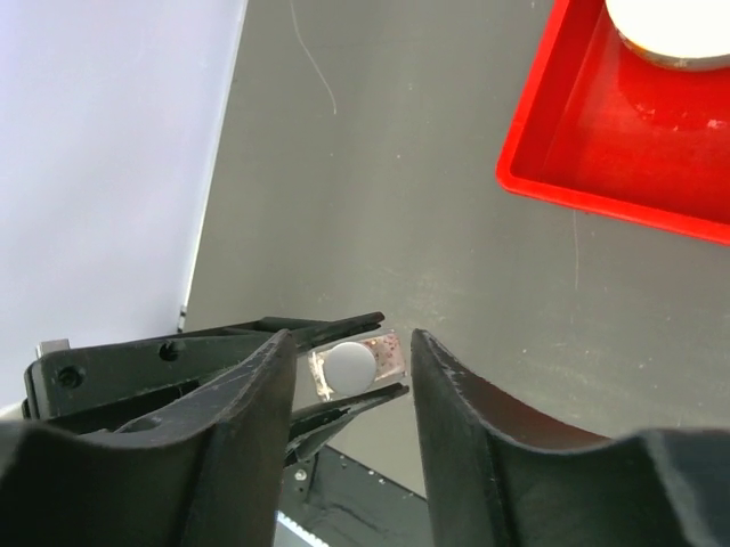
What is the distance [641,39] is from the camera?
1.126 feet

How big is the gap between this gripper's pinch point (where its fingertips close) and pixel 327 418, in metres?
0.04

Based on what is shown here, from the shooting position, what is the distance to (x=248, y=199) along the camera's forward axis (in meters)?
0.69

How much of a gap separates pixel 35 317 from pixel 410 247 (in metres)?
0.55

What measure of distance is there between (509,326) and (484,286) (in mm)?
49

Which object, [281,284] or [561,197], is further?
[281,284]

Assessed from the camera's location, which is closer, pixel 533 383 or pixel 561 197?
pixel 561 197

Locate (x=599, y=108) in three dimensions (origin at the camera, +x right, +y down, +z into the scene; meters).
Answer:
(0.226, -0.162, 0.426)

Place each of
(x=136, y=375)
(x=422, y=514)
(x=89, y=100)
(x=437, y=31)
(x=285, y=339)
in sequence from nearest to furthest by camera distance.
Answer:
(x=285, y=339) → (x=136, y=375) → (x=422, y=514) → (x=437, y=31) → (x=89, y=100)

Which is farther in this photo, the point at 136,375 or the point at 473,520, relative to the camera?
the point at 136,375

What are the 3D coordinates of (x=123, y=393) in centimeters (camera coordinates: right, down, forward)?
(-8.5, 4.1, 15.6)

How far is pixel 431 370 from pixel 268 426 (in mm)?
41

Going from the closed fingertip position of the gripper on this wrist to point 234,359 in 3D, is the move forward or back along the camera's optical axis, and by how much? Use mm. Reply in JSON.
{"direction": "forward", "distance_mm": 22}

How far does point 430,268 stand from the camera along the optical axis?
0.52 meters

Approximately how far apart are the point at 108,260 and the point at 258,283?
0.830ft

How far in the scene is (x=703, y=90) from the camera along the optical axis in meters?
0.38

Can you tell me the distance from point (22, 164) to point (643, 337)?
0.76 m

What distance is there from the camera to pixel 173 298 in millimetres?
811

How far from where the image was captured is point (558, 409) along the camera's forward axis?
430 mm

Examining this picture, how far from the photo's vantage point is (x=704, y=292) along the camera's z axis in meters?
0.37

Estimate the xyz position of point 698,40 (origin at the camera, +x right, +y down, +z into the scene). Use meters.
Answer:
(0.246, -0.175, 0.327)

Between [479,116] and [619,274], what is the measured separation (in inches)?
8.80

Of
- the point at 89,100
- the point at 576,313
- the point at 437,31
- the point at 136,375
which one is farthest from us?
the point at 89,100

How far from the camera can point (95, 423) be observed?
15.9 centimetres

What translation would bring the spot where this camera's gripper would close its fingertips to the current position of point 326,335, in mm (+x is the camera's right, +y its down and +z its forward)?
(-11, 3, 25)

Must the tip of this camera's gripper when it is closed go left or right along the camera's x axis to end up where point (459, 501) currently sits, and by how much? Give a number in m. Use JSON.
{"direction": "right", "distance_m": 0.021}

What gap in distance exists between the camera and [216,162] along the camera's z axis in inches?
29.24
